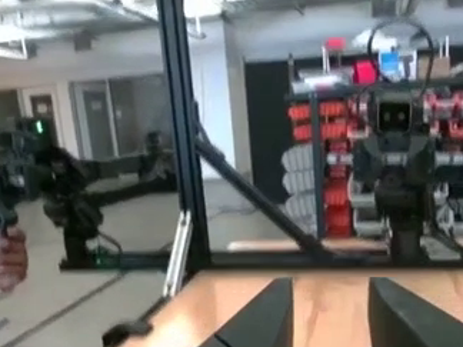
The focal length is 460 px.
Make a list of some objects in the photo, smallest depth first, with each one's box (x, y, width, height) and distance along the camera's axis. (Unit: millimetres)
1. red storage bin: [319, 101, 28, 16]; 2747 mm
2. red storage bin: [326, 207, 26, 31]; 2890 mm

